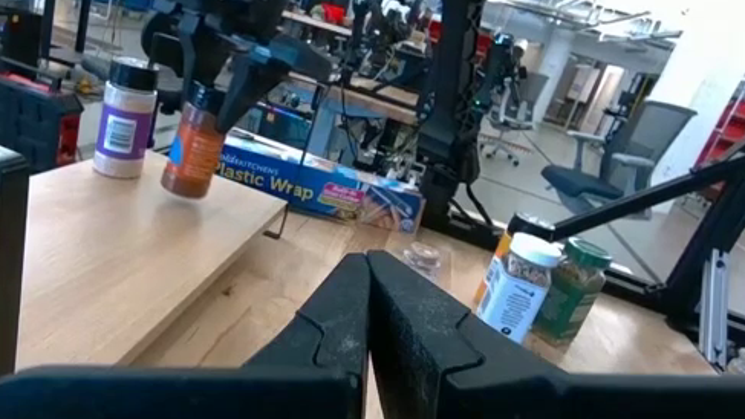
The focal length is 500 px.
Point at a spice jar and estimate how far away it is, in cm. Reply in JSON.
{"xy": [517, 277], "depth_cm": 45.3}
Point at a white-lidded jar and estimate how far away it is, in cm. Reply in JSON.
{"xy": [126, 110], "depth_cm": 46.4}
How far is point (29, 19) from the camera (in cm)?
297.0
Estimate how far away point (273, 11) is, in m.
0.41
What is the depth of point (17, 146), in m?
2.31
